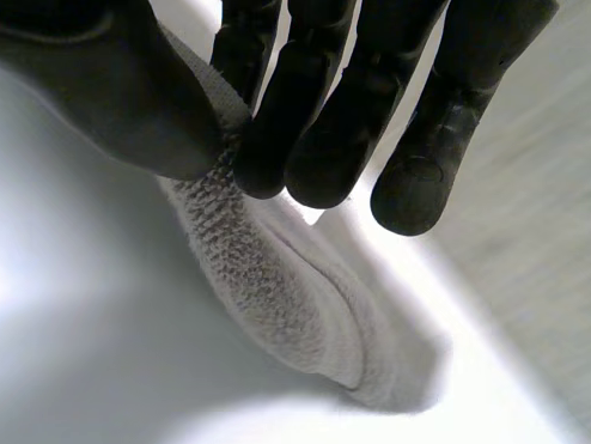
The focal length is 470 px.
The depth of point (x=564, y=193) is 59 cm.
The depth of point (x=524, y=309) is 62 cm.
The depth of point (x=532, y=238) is 61 cm.
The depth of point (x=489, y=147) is 63 cm.
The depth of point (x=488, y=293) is 64 cm.
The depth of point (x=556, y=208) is 60 cm.
